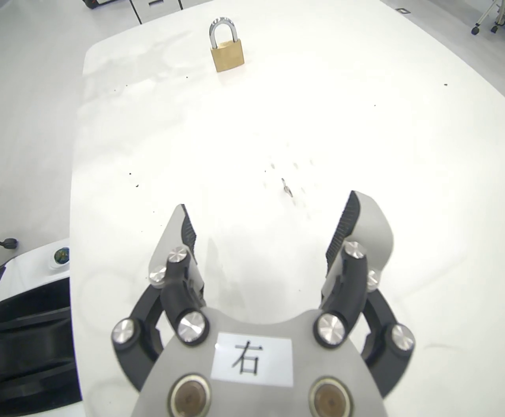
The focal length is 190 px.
Measured across, the brass lock comes to 4.1 cm.
distance from the brass lock near (226, 51) to the small key near (287, 188) is roughly 22.4 cm
Of the brass lock and the small key, the one in front from the camera's view is the small key.
